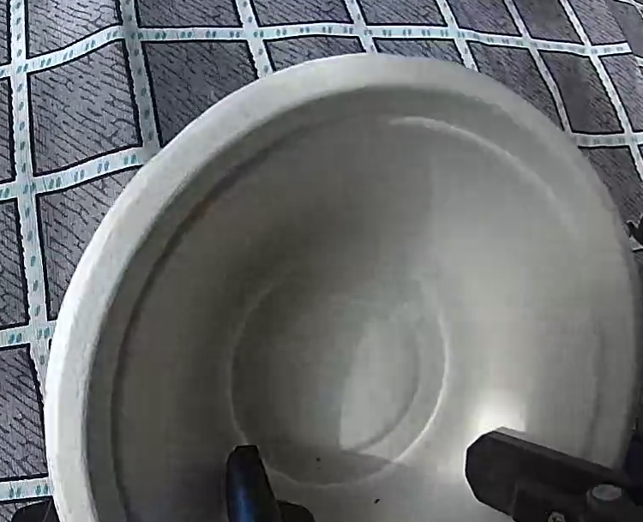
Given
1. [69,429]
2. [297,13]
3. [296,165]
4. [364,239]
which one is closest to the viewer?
[69,429]

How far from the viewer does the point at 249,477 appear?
0.101 meters

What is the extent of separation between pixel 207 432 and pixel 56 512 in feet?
0.138

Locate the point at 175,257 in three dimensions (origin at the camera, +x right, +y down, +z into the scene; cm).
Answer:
(-2.8, -0.1, 9.7)

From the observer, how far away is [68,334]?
8.0 cm

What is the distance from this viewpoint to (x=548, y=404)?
0.127 meters

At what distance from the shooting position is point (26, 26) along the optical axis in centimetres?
14.9

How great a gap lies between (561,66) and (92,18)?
0.197m

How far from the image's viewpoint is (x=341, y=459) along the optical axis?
5.43 inches

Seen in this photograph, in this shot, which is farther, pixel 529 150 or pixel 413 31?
pixel 413 31

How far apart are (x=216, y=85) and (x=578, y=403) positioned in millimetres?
141

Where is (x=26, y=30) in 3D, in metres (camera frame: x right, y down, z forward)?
(-0.094, -0.084, 0.149)

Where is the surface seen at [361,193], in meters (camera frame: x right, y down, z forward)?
(0.009, -0.015, 0.119)

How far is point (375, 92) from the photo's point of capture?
9.6 centimetres

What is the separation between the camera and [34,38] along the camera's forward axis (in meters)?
0.149

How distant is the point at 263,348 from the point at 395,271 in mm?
40

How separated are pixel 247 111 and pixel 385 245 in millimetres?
54

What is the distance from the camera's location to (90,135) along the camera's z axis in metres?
0.147

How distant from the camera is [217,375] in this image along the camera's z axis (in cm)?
12.0

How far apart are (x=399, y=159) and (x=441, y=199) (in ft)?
0.052

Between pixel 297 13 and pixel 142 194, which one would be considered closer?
pixel 142 194

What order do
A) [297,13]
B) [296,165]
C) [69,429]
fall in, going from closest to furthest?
[69,429] → [296,165] → [297,13]

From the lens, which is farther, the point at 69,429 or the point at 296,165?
the point at 296,165
